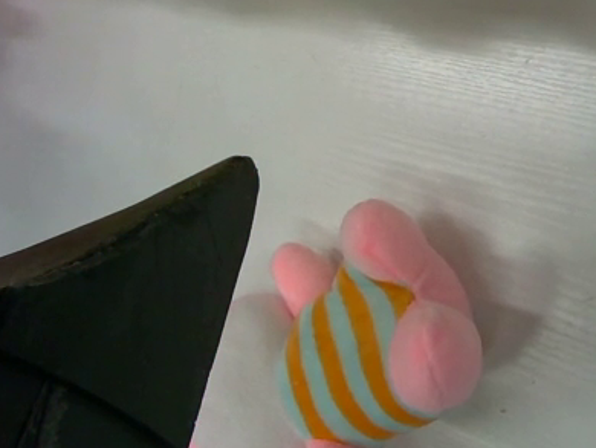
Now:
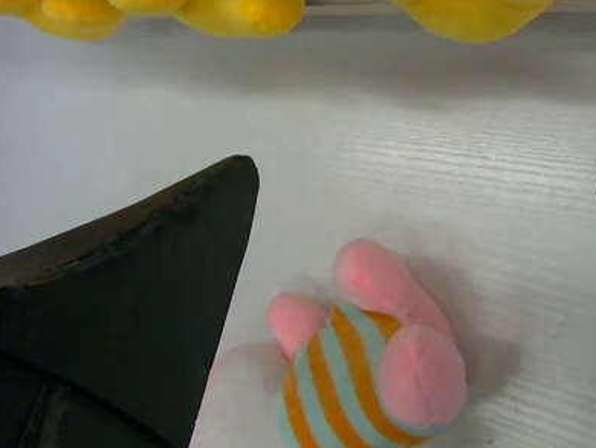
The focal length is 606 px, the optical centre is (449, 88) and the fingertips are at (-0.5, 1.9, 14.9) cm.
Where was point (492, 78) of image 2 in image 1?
[526, 20]
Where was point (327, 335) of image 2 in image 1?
[334, 302]
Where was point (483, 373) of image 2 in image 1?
[501, 342]
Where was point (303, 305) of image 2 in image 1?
[309, 258]
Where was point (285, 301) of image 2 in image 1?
[290, 254]
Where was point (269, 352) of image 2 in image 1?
[273, 306]
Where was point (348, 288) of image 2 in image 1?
[357, 255]
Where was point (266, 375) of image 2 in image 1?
[269, 334]
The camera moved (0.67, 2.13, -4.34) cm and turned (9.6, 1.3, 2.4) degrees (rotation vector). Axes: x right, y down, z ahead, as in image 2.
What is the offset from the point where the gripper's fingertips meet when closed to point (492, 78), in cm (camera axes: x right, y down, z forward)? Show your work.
In image 1: (526, 20)
Lens distortion: small
Without the rotation = (526, 20) rotated by (-9.6, -1.3, -2.4) degrees = (511, 119)
Shift in y = 119 - 78 = 41 px
Pixels from centre = 119 - 88 = 31 px
Depth = (focal length * move down - pixels from centre * move ahead) / shift = (606 * 2.13 - 31 * (-4.34)) / 41 = (1290.78 - (-134.54)) / 41 = 1425.32 / 41 = 34.8 cm
Right of the camera = (x - centre x) * depth / focal length = (492 - 449) * 34.8 / 606 = 2.5 cm
Down from the camera = (y - centre y) * depth / focal length = (78 - 88) * 34.8 / 606 = -0.6 cm
Offset = (right, down, depth) - fingertips = (2.5, -0.6, 34.8) - (-0.5, 1.9, 14.9) = (3.0, -2.5, 19.9) cm
Would closing now pinch that exact spot? no
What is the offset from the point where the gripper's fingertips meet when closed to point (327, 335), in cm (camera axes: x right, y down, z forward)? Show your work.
In image 1: (334, 302)
Lens distortion: small
Without the rotation = (334, 302) rotated by (-9.6, -1.3, -2.4) degrees = (322, 431)
Shift in y = 431 - 335 = 96 px
Pixels from centre = 431 - 88 = 343 px
Depth = (focal length * move down - pixels from centre * move ahead) / shift = (606 * 2.13 - 343 * (-4.34)) / 96 = (1290.78 - (-1488.62)) / 96 = 2779.4 / 96 = 29.0 cm
Right of the camera = (x - centre x) * depth / focal length = (327 - 449) * 29.0 / 606 = -5.8 cm
Down from the camera = (y - centre y) * depth / focal length = (335 - 88) * 29.0 / 606 = 11.8 cm
Offset = (right, down, depth) - fingertips = (-5.8, 11.8, 29.0) - (-0.5, 1.9, 14.9) = (-5.3, 9.9, 14.1) cm
Would closing now pinch that exact spot? no
